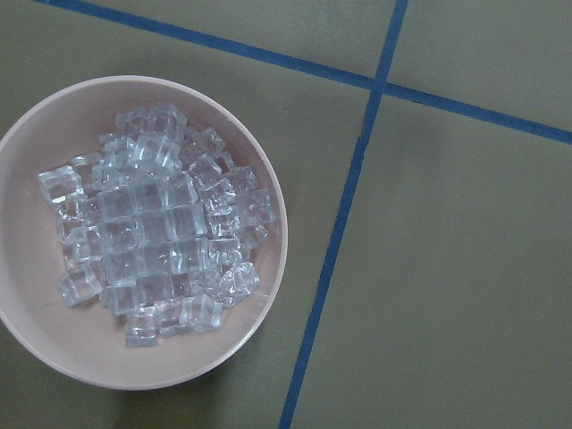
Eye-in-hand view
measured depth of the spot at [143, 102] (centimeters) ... 28.8
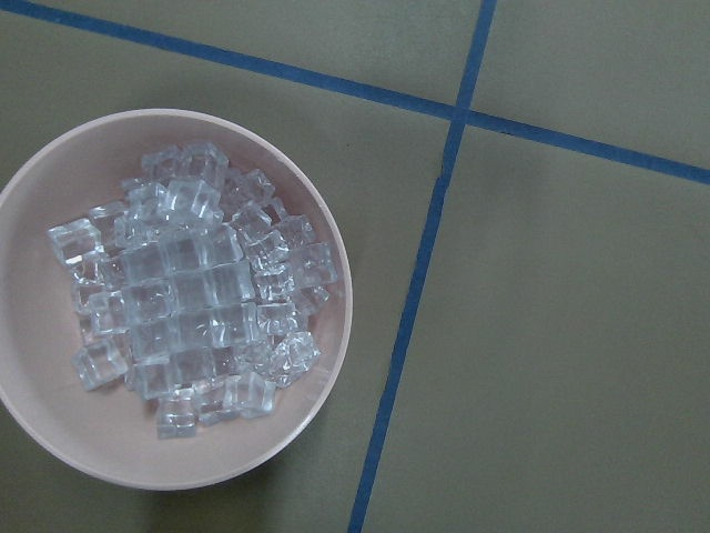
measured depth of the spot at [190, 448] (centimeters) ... 30.9
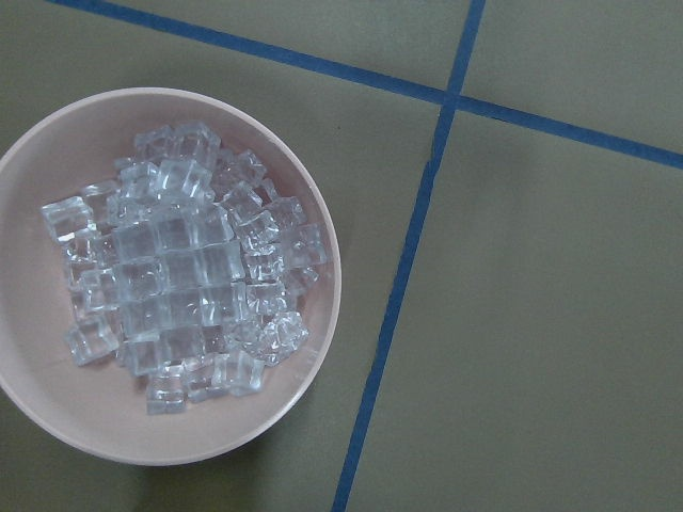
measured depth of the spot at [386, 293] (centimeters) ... 35.6
